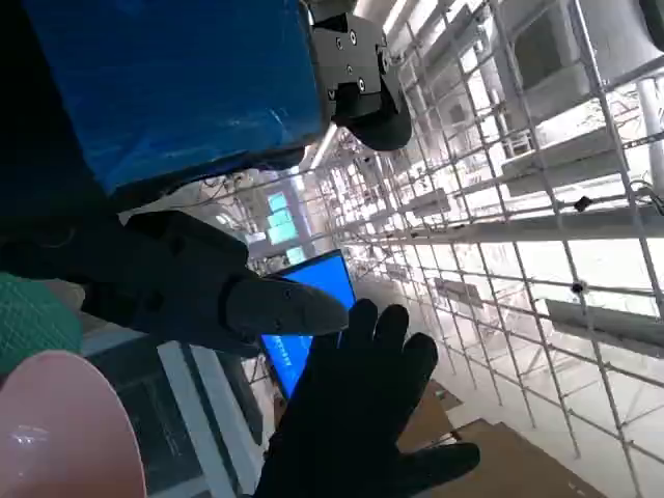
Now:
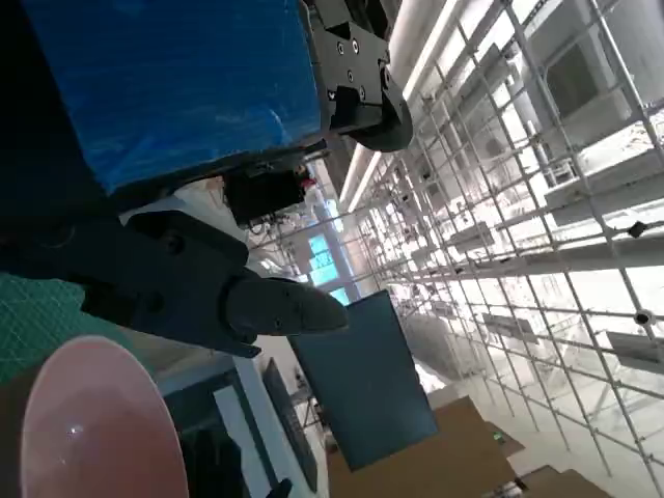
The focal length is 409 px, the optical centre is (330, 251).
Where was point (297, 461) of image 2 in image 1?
[241, 415]
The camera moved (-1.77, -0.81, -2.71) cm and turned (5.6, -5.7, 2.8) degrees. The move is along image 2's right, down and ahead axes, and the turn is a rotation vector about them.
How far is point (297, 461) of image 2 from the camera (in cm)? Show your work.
Match in image 1: (241, 415)
Lens distortion: small
With the camera's turn undone = (241, 415) rotated by (-5.6, 5.7, -2.8) degrees = (289, 464)
Shift in x = 289 - 297 = -8 px, too small to triangulate
Depth by eye ~ 113.1 cm
